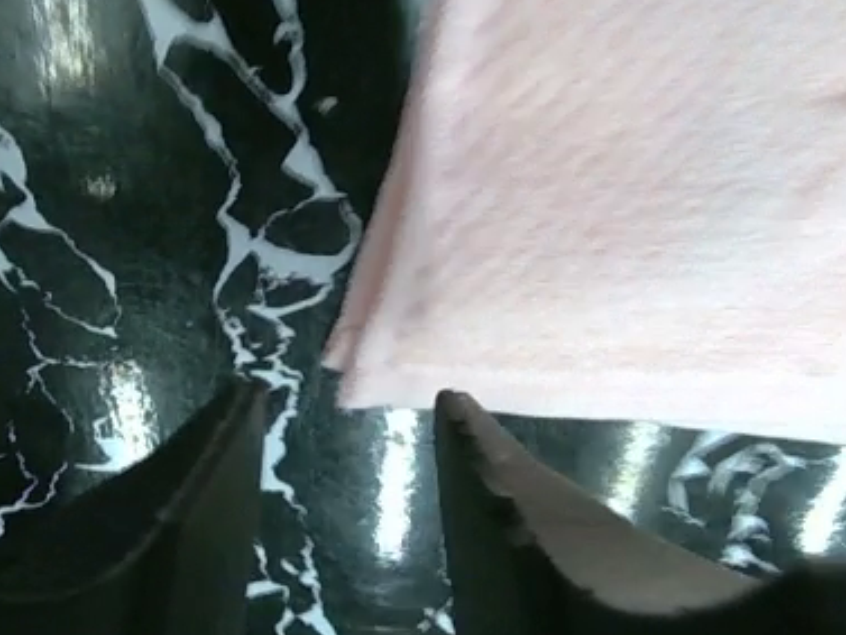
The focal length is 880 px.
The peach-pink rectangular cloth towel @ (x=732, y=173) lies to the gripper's right.
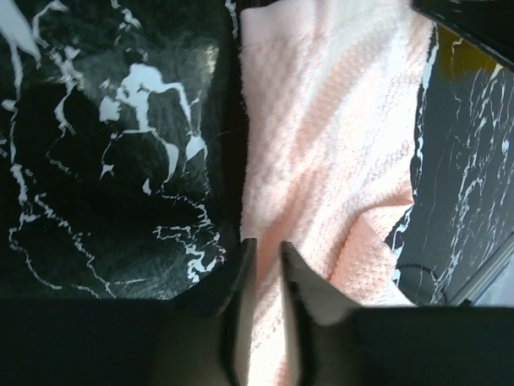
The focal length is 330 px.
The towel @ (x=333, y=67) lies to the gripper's right.
